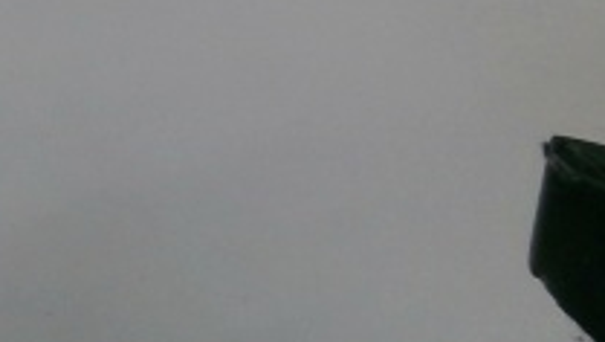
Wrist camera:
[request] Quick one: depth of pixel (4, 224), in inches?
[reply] It's about 7.6 in away.
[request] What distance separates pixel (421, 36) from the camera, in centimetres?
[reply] Roughly 31.9 cm from the viewpoint.
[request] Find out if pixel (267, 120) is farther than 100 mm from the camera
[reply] Yes
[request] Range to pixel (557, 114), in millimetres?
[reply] It's roughly 290 mm from the lens.
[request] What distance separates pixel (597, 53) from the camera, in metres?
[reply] Pixel (597, 53) sits about 0.334 m away.
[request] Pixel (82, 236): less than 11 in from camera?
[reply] Yes
